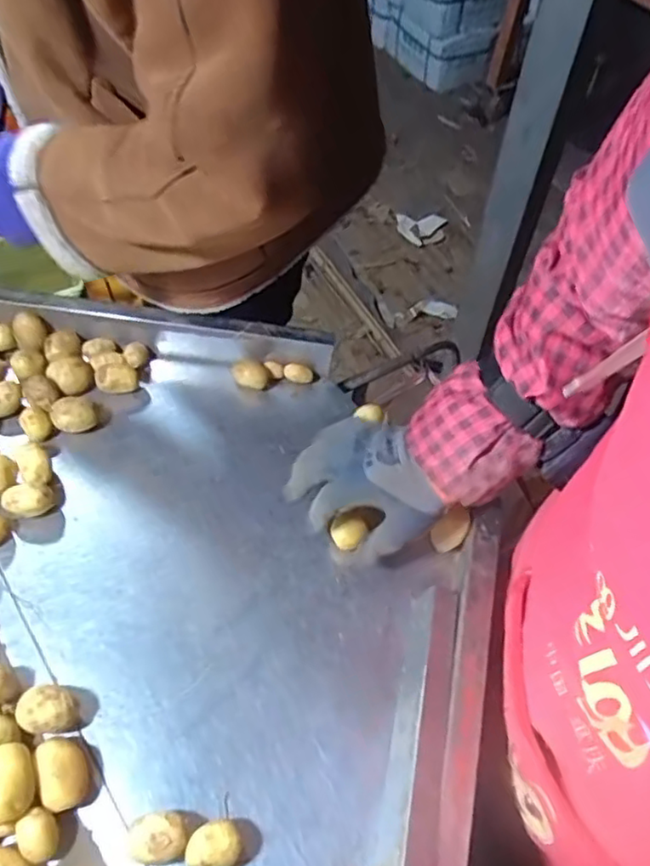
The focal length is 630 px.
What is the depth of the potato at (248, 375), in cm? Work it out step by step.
Opposite edges: (232, 375), (271, 375)
Physical size ≈ 4.5 cm
Size in pixels = 271 - 232 = 39 px
Distance = focal length · physical size / size in pixels = 630 · 4.5 / 39 = 72.7 cm
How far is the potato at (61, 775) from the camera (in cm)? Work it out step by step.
Opposite edges: (62, 737), (62, 813)
Physical size ≈ 5.8 cm
Size in pixels = 813 - 737 = 76 px
Distance = focal length · physical size / size in pixels = 630 · 5.8 / 76 = 48.1 cm
